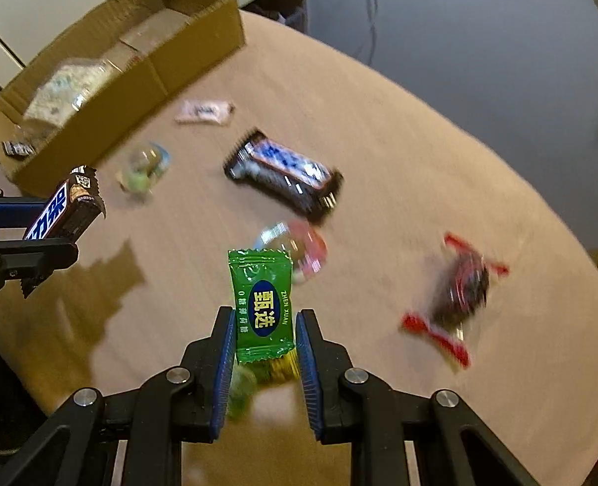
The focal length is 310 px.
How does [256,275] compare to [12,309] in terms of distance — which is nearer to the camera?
[256,275]

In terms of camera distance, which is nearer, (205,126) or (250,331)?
(250,331)

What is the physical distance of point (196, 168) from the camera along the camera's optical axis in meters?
0.223

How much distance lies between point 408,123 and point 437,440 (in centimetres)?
23.7

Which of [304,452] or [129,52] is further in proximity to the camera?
[129,52]

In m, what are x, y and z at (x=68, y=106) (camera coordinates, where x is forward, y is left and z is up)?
(0.203, 0.210, 0.128)

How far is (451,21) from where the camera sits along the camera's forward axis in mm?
427

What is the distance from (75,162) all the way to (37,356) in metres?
0.176

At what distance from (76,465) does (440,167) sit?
267 mm

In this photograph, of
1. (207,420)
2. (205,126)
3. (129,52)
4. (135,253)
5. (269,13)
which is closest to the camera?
(207,420)

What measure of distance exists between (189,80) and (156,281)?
18.5 cm

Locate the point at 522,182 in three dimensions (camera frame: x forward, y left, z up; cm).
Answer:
(22.4, -21.0, 5.4)

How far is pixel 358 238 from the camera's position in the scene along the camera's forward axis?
209 millimetres

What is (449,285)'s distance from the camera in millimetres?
170

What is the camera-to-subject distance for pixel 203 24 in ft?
0.662

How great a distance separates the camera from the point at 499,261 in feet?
0.666

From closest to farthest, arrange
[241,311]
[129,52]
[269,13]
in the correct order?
[241,311]
[129,52]
[269,13]

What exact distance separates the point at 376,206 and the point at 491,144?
594mm

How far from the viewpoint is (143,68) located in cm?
19.2

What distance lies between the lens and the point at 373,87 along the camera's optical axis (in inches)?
9.61

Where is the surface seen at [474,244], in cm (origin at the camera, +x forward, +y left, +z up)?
(20.7, -13.5, -0.2)

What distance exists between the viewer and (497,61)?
424mm

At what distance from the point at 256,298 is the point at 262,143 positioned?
13.4 cm
